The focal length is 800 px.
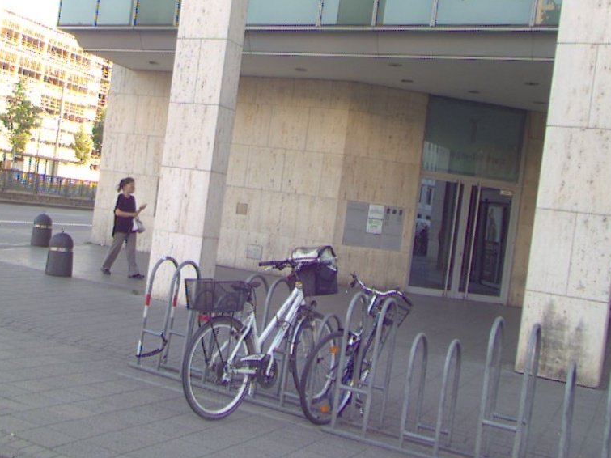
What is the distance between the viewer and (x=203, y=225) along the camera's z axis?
37.0 ft

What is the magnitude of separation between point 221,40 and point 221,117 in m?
1.04

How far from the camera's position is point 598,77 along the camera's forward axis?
946 cm

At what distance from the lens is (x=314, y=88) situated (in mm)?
17352

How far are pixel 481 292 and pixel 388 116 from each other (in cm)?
648

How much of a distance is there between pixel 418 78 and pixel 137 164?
22.6ft

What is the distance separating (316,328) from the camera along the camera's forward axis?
6426 millimetres

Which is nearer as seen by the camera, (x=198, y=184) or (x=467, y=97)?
(x=198, y=184)

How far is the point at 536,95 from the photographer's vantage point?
53.7ft

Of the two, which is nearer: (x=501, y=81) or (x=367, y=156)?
(x=501, y=81)

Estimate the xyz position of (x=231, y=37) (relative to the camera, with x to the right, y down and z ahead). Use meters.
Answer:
(-1.06, -2.62, 11.29)

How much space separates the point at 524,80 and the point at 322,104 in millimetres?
4179

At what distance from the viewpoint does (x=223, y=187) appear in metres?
11.6

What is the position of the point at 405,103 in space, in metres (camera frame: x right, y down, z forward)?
(2.06, -2.58, 17.48)

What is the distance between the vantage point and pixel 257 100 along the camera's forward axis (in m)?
17.8

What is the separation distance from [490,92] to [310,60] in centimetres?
379

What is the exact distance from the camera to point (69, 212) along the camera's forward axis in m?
37.4

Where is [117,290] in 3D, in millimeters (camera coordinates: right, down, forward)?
(-2879, 924, 12003)

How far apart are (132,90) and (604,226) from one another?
12.3 meters

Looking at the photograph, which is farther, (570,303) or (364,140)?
(364,140)

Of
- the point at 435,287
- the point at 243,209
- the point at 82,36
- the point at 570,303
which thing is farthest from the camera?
the point at 435,287

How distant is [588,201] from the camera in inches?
374

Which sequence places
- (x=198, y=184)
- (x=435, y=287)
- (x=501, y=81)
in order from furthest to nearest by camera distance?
(x=435, y=287) > (x=501, y=81) > (x=198, y=184)
